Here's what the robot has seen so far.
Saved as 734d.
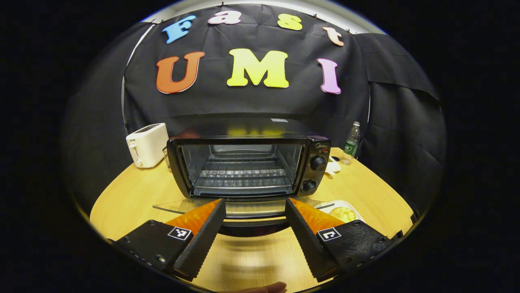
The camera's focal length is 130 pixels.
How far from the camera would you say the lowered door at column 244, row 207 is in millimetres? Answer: 282
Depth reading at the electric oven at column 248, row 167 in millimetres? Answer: 380
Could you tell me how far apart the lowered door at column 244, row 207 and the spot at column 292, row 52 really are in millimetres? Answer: 873
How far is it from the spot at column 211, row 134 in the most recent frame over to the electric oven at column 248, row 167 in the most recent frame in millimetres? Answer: 191
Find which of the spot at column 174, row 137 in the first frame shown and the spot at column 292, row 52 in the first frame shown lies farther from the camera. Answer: spot at column 292, row 52 in the first frame shown
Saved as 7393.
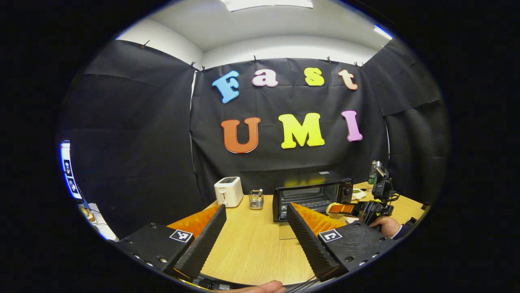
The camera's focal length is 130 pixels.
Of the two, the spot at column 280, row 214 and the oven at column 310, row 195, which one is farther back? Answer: oven at column 310, row 195
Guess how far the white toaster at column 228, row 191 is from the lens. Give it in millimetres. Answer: 617
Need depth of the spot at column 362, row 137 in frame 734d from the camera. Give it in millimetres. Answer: 793
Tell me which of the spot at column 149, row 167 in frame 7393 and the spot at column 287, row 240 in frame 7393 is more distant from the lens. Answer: spot at column 149, row 167 in frame 7393
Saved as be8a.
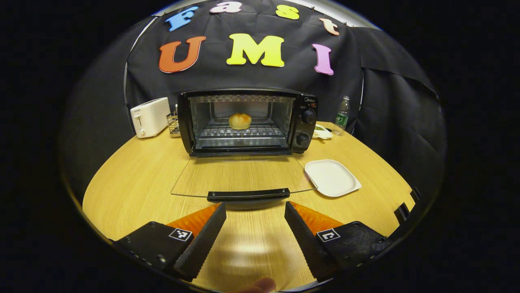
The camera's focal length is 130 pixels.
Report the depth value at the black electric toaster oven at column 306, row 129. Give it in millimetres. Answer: 307
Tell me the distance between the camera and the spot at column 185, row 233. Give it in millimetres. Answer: 63
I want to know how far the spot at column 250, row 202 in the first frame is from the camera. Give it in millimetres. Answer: 287
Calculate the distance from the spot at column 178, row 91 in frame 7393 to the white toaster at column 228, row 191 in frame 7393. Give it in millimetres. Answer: 941
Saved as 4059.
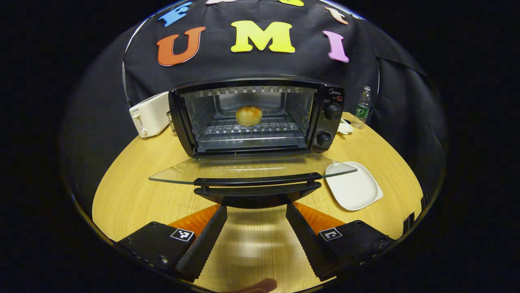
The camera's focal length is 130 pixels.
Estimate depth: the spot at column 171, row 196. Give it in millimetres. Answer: 205
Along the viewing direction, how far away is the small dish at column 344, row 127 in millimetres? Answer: 389
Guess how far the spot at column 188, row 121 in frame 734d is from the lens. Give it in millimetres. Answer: 621
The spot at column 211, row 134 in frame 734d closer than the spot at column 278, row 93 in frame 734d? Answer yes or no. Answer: yes
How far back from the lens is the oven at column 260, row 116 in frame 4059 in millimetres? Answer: 317
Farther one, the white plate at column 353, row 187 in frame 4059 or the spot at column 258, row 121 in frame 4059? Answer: spot at column 258, row 121 in frame 4059
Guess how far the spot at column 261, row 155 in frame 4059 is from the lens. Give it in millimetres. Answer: 278
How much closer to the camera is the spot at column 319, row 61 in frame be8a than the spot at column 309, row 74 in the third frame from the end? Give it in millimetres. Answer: 353
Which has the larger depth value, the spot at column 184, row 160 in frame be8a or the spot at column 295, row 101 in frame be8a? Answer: spot at column 184, row 160 in frame be8a
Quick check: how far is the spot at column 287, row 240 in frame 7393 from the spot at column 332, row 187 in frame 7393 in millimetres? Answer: 339
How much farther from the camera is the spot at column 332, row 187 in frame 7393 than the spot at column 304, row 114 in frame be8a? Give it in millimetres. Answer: 226
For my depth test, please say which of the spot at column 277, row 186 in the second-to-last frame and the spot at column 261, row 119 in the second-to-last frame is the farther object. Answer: spot at column 261, row 119 in the second-to-last frame
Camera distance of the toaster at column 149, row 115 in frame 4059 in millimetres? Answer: 327
